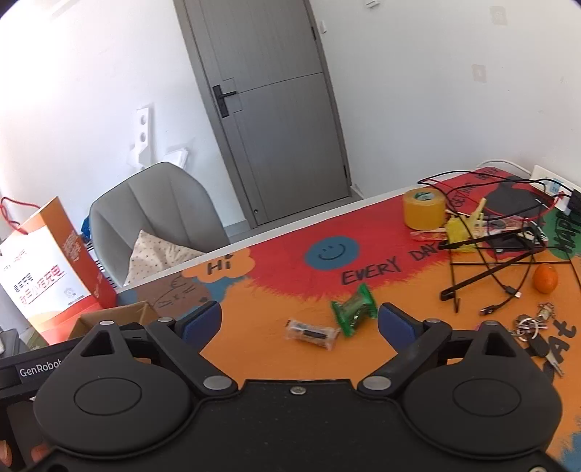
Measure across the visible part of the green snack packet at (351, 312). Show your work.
True size ≈ 5.3 cm
Endpoints: (337, 321), (374, 299)
Apparent size = √((374 − 337)² + (321 − 299)²) = 43 px
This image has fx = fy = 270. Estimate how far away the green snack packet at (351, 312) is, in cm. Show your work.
Depth = focal length × true size / apparent size = 270 × 5.3 / 43 = 33.3 cm
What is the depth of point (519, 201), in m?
0.427
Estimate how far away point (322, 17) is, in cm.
128.1
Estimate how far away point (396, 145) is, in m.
1.194
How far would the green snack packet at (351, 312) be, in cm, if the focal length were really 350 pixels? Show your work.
Depth = focal length × true size / apparent size = 350 × 5.3 / 43 = 43.1 cm
